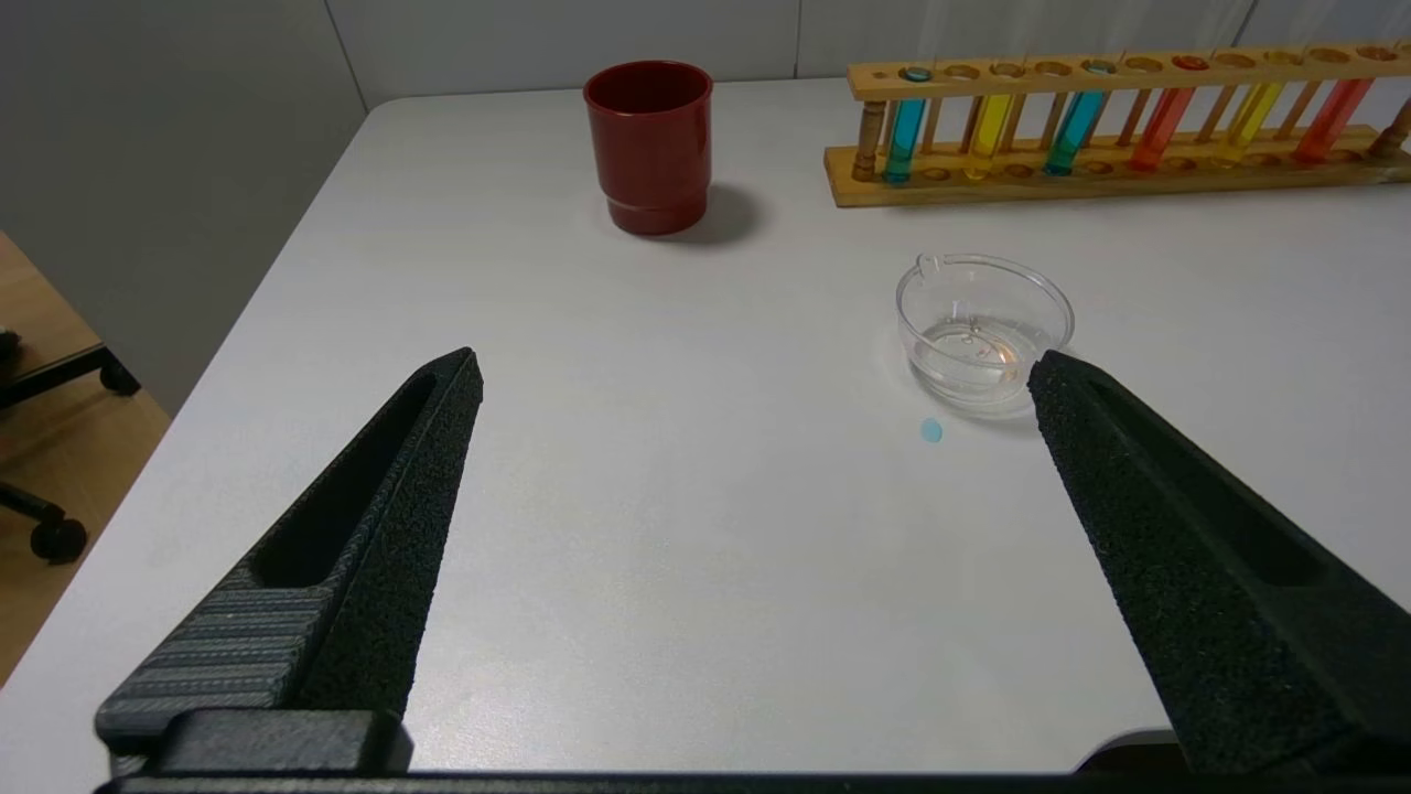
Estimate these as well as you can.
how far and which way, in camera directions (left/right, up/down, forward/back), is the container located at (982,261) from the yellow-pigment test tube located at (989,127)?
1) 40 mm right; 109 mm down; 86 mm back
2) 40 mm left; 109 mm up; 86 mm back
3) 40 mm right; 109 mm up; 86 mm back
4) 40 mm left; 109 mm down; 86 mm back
4)
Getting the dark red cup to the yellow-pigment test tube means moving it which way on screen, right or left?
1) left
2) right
2)
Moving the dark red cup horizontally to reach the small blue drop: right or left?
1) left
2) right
2)
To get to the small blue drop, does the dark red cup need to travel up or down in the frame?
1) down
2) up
1)
